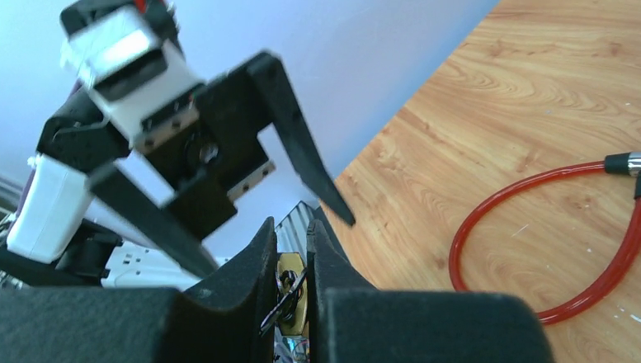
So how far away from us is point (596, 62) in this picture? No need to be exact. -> Approximately 47 cm.
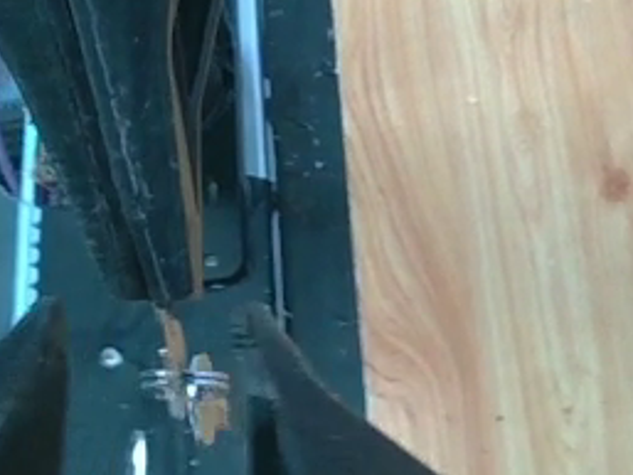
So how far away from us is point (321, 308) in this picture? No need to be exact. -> Approximately 49 cm.
